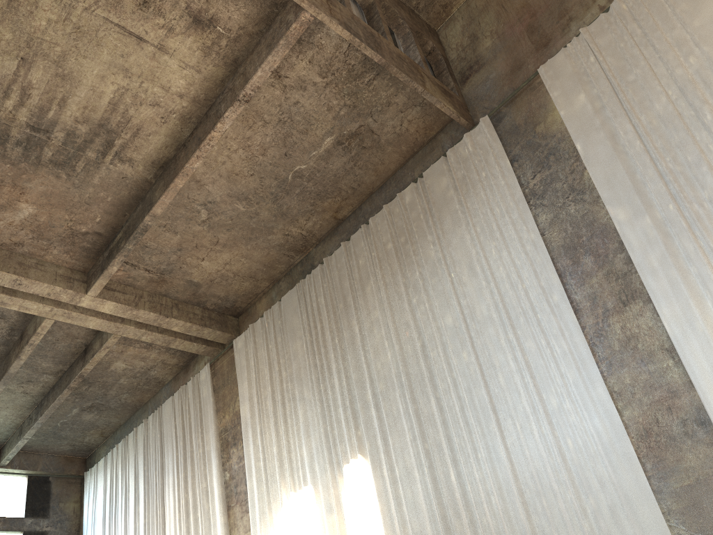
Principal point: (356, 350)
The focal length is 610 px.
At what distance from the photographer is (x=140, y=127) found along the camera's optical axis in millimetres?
9839

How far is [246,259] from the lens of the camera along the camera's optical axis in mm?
13089

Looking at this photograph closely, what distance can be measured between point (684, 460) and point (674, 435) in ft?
1.00

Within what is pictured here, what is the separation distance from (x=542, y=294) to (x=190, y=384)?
9986 millimetres

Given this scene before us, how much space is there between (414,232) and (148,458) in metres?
10.1

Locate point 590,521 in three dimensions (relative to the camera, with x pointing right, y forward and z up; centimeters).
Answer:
(279, 731, -204)

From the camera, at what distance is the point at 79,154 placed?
1005 centimetres

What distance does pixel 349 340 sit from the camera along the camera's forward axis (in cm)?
1132

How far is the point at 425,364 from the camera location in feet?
32.1

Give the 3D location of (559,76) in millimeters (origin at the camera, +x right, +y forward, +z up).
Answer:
(3019, 9101, 4063)

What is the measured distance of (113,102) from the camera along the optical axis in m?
9.36

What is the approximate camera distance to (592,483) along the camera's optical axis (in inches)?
290

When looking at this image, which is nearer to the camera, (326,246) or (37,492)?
(326,246)

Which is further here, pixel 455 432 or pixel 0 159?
pixel 0 159

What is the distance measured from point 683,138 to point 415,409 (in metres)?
5.17

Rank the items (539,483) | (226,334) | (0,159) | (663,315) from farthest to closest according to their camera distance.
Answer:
1. (226,334)
2. (0,159)
3. (539,483)
4. (663,315)

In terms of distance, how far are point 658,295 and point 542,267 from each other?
1.72 meters

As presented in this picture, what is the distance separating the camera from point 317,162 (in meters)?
11.1

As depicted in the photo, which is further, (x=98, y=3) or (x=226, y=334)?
(x=226, y=334)

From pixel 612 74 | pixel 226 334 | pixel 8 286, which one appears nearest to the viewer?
pixel 612 74

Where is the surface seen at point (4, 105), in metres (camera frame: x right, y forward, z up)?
(-5.23, 9.09, 3.64)

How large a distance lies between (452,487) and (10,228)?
907 cm

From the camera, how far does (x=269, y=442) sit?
12.5m
